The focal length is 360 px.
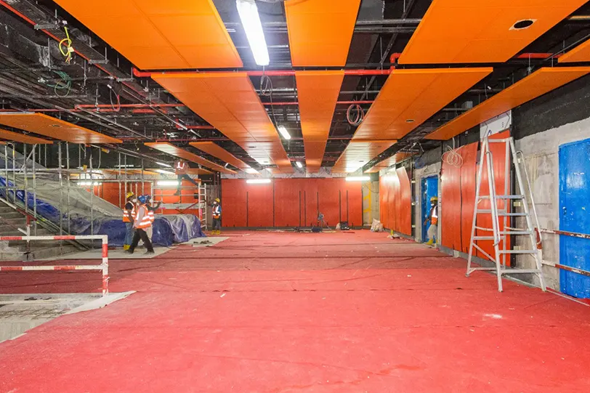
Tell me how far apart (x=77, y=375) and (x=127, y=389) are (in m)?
0.56

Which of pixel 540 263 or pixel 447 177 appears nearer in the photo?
pixel 540 263

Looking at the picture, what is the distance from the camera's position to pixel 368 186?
828 inches

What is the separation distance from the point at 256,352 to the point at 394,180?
45.1 feet

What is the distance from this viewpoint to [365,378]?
2.83 meters

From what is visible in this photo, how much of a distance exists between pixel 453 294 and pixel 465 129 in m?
4.95

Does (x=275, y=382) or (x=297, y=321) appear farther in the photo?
(x=297, y=321)

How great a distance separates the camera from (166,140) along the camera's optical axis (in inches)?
409

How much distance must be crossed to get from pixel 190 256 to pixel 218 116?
4474 millimetres

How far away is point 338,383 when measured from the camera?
2.77m

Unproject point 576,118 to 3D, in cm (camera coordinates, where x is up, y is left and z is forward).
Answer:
(117, -424, 529)

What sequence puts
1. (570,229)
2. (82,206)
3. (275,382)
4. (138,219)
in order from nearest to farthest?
(275,382) → (570,229) → (138,219) → (82,206)

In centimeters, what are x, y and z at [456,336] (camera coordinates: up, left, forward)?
(-149, -171, 369)

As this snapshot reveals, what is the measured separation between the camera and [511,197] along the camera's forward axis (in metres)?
5.58

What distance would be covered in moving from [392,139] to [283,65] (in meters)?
5.78

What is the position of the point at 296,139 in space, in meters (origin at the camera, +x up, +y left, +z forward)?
(1.80, -0.07, 11.37)

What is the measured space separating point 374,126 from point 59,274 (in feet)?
24.6

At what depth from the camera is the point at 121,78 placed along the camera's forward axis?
18.0 feet

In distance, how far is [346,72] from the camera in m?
5.14

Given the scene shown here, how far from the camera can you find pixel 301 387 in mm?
2713

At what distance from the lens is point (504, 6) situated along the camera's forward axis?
3.34 m

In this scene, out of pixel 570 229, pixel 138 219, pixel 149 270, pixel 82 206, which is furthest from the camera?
pixel 82 206

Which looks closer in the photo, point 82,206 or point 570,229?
point 570,229
